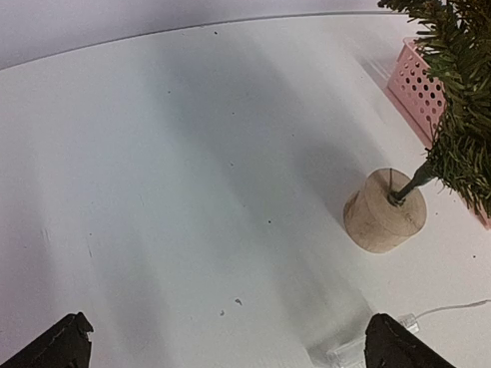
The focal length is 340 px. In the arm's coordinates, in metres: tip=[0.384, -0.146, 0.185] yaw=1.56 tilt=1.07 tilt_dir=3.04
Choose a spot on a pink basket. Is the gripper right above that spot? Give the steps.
Pink basket: pixel (415, 93)
Spot straight below the gripper: (190, 360)
Error right in the picture ≈ 0.285 m
Error up in the picture ≈ 0.315 m
Picture right, in the arm's axes = (cos(yaw), sin(yaw)) = (cos(1.56), sin(1.56)) = (0.011, 1.000)
Picture up, in the arm's axes = (-sin(yaw), cos(yaw)) = (-1.000, 0.011)
Move = error right · picture right + error up · picture up = 0.285 · (0.011, 1.000) + 0.315 · (-1.000, 0.011) = (-0.312, 0.288) m
Target = tip + move = (0.384, -0.146) + (-0.312, 0.288) = (0.072, 0.142) m
Distance to move = √((-0.312)² + 0.288²) = 0.425 m
Lined up (within 0.02 m)? 0.425 ≥ 0.02, so no
